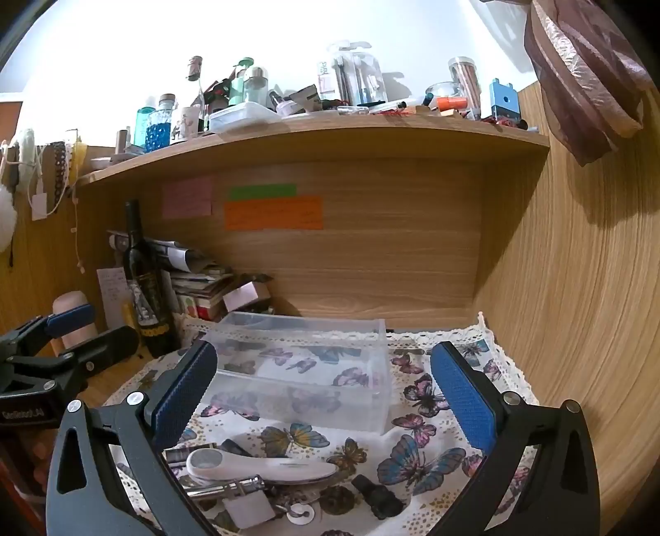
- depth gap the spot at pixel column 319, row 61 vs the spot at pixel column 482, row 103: 78 mm
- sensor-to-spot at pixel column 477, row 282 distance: 449 mm
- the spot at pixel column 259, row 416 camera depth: 280 mm
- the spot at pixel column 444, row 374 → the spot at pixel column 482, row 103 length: 401 mm
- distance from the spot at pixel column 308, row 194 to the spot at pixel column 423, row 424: 419 mm
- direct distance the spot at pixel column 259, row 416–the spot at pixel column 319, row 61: 578 mm
